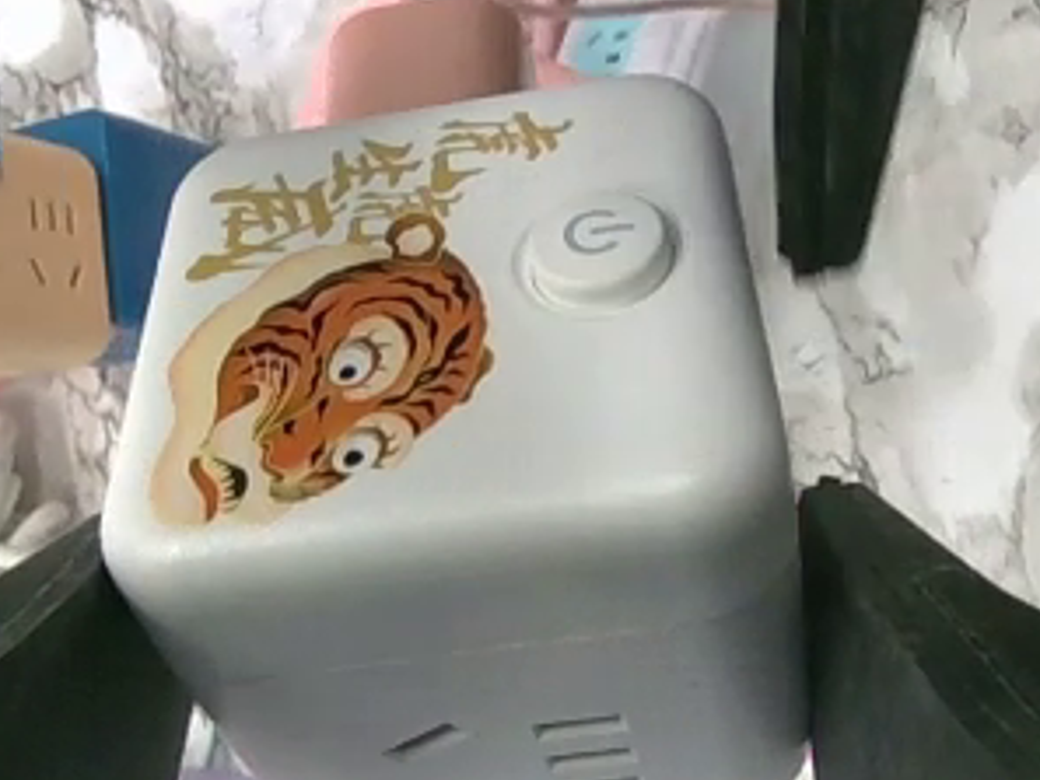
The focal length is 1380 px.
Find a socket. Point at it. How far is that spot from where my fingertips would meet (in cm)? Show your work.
Where the fingertips would meet: at (514, 518), depth ≈ 14.9 cm
Socket: at (460, 431), depth ≈ 10.8 cm
Forward = object depth - fingertip depth = 10.8 - 14.9 = -4.1 cm
Right of the fingertips ≈ -0.3 cm
Down from the fingertips ≈ -1.2 cm
Distance = √(forward² + right² + down²) = √((-4.1)² + (-0.3)² + (-1.2)²) = 4.3 cm
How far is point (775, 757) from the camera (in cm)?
13.4
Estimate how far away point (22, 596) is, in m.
0.107
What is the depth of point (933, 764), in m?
0.094
